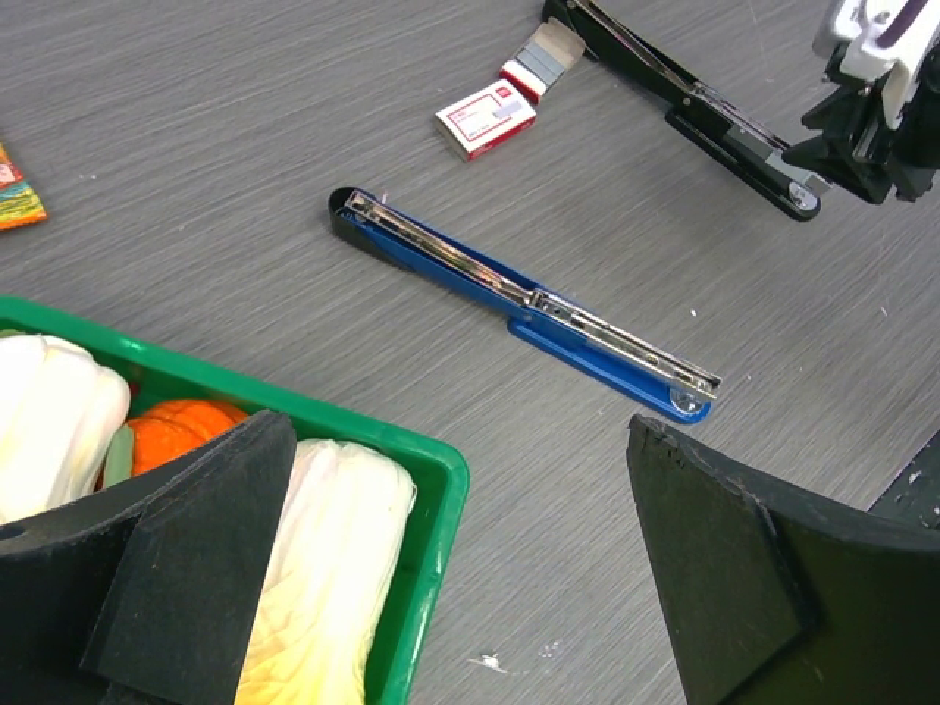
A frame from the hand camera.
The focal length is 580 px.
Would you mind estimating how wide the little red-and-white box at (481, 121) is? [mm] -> 42 millimetres.
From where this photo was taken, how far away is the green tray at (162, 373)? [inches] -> 11 inches.
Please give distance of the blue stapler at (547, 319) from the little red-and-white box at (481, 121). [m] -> 0.16 metres.
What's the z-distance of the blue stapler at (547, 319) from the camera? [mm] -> 372 millimetres.
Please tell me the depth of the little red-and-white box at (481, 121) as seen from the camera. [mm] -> 418 millimetres.
